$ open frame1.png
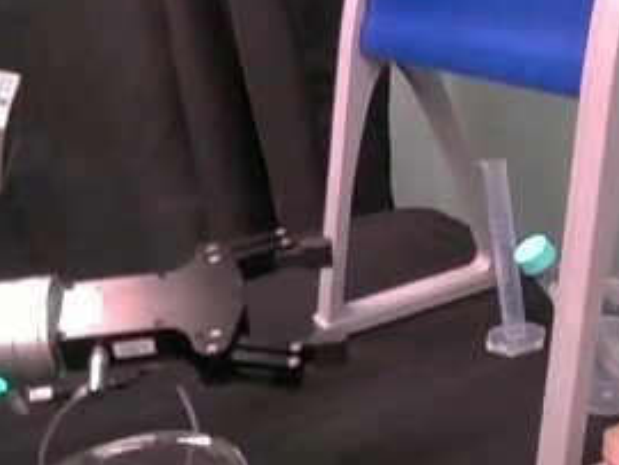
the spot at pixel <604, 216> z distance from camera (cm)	38.9
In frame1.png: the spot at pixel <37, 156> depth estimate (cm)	131.1
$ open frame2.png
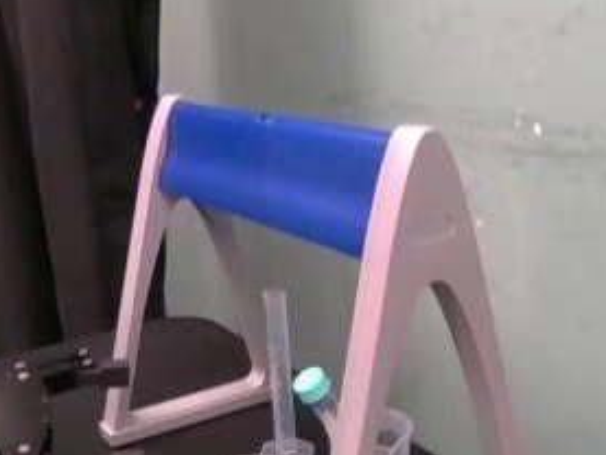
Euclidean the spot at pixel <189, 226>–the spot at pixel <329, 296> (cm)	40.9
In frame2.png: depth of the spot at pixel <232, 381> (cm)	80.2
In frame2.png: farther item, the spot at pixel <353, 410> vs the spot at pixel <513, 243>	spot at pixel <513, 243>
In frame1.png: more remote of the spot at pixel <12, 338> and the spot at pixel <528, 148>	spot at pixel <528, 148>
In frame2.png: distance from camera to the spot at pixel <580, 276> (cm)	86.6
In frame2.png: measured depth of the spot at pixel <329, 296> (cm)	122.2
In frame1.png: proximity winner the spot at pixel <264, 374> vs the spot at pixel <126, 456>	spot at pixel <126, 456>
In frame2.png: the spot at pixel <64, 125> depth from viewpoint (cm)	101.1
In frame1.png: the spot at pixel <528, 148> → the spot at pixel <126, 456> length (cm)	94.0
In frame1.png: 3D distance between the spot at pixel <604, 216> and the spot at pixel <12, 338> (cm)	29.8
